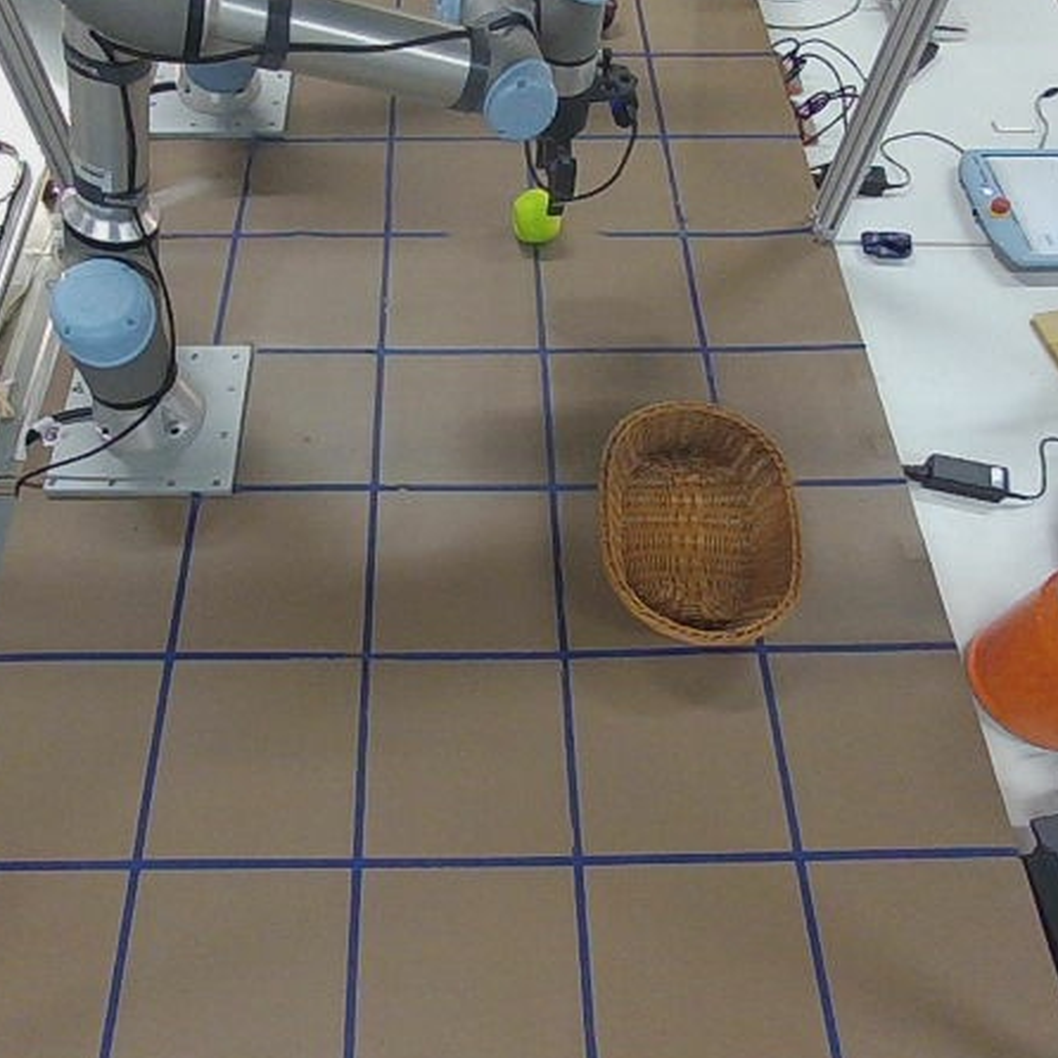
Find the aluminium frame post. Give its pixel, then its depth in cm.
(914, 22), 110.3 cm
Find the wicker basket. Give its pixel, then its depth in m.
(700, 520), 1.128 m
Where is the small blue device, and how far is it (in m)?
(878, 243), 1.492 m
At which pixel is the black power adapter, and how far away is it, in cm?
(976, 480), 125.3 cm
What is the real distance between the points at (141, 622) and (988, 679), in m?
1.042
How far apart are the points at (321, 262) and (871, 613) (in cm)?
95.1
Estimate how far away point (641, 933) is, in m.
0.908
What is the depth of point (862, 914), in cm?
91.3
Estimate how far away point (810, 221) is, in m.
1.398
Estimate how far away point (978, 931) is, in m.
0.906
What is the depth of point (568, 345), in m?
1.299
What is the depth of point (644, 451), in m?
1.182
